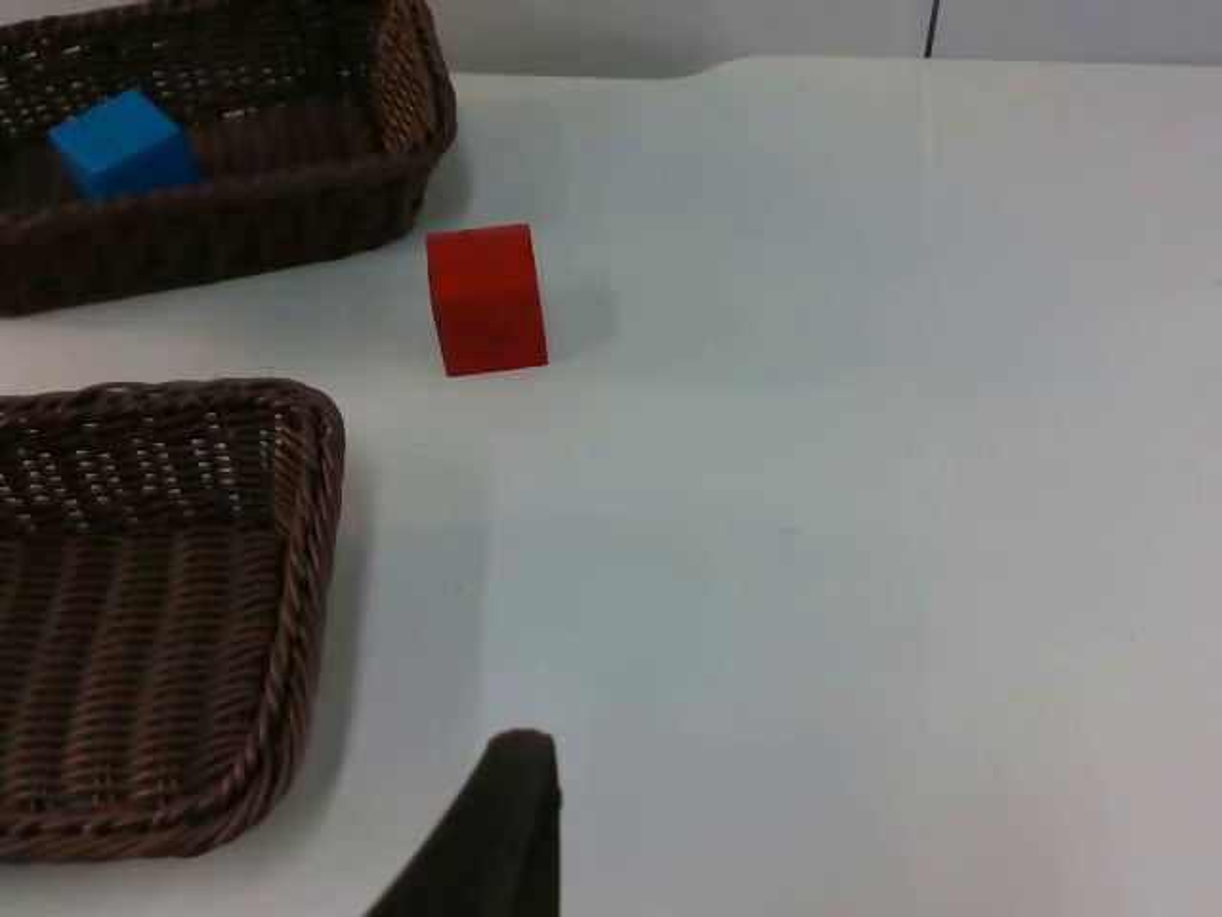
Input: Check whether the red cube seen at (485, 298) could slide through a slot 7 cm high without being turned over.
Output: Yes
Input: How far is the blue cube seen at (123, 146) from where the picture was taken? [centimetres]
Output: 57.3 cm.
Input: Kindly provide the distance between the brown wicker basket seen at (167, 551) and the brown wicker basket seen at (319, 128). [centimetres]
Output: 30.3 cm or so.
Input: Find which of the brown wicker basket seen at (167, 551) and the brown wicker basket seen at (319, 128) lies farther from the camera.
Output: The brown wicker basket seen at (319, 128) sits farther back.
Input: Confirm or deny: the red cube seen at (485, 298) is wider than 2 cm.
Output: Yes
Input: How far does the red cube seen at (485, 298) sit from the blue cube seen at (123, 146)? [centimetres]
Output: It comes to 20.5 cm.
